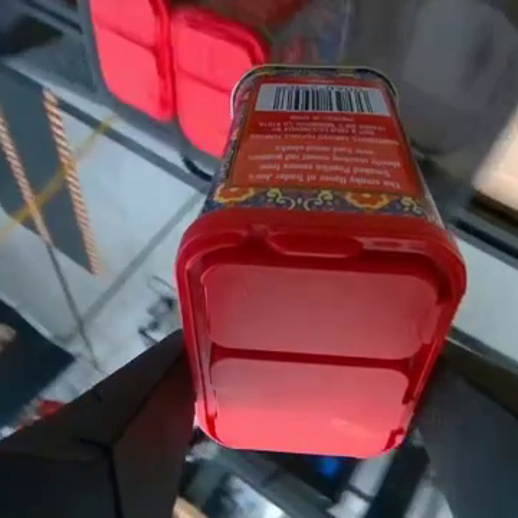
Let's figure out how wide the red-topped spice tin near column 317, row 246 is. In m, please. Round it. Approximately 0.04 metres
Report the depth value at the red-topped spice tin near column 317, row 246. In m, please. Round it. Approximately 0.07 metres
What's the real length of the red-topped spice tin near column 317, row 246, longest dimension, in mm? Approximately 93 millimetres
